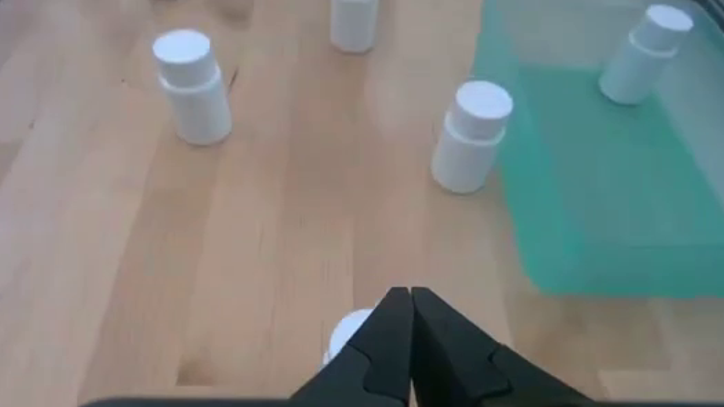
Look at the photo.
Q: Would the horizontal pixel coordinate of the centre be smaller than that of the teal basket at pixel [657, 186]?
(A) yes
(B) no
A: (A) yes
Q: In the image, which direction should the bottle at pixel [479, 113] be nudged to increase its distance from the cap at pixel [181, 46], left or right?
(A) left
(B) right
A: (B) right
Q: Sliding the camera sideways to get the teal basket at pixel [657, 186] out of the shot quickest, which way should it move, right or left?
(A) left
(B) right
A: (A) left
